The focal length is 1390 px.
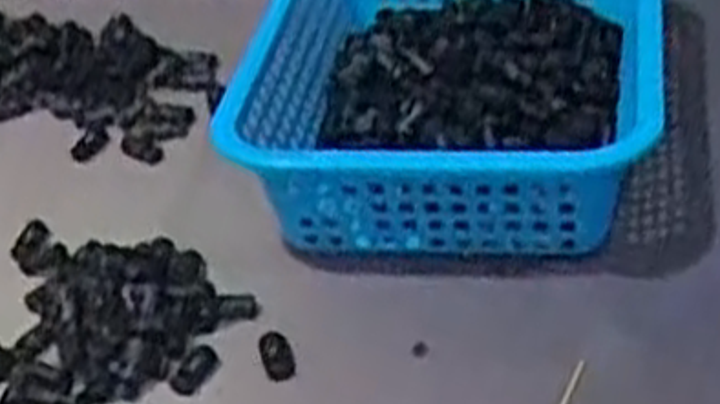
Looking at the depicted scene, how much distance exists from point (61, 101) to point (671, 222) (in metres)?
0.39

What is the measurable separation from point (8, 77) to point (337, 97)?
229mm

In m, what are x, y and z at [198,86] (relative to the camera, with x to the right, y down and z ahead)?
(-0.099, -0.070, 0.862)

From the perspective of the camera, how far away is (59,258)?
0.72m

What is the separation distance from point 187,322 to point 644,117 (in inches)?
9.60

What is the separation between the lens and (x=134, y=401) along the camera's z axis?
0.64 metres

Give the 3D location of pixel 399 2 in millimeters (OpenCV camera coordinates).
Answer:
(25, -126, 890)

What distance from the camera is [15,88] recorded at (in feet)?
2.92

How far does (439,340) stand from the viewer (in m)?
0.67

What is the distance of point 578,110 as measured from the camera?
74.9 centimetres

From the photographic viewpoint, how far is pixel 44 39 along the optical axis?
0.92 m

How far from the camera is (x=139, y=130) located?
843 mm

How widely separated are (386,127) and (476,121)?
0.191 ft

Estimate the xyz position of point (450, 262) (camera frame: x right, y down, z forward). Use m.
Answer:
(0.046, 0.031, 0.707)

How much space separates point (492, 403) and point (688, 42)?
1.311ft

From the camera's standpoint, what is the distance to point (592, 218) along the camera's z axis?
68.2cm

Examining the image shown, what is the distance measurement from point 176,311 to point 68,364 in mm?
57

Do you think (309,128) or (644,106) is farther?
(309,128)

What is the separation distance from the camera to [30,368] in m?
0.67

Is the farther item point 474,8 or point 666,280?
point 474,8

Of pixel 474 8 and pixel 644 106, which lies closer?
pixel 644 106
